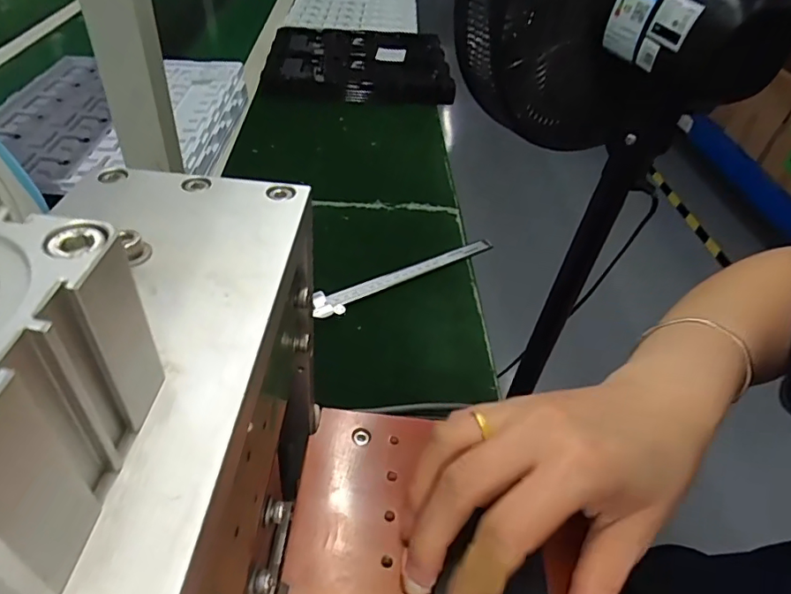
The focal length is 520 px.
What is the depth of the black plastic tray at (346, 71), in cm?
92.6
